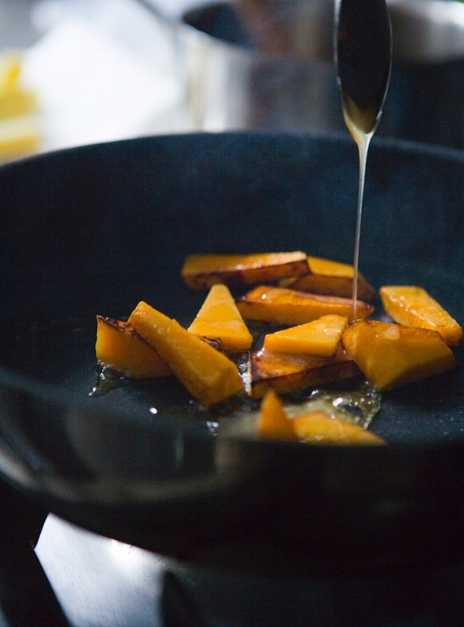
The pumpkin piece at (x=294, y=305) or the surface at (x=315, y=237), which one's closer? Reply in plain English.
Comparing how far the surface at (x=315, y=237) and the pumpkin piece at (x=294, y=305) are from the camera, the nearer is the pumpkin piece at (x=294, y=305).

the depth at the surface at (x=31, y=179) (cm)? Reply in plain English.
The range from the camera to the surface at (x=31, y=179) is 50.0 cm.

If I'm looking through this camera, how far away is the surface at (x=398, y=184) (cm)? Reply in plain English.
The distance from the camera to the surface at (x=398, y=184) is 53.0 cm.

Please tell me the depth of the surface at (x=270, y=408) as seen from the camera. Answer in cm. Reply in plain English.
In camera coordinates, the surface at (x=270, y=408) has a depth of 34.9 cm.

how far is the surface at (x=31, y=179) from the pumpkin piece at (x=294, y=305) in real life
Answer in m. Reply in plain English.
As the crow flies, the pumpkin piece at (x=294, y=305) to the surface at (x=31, y=179) is 0.132 m.

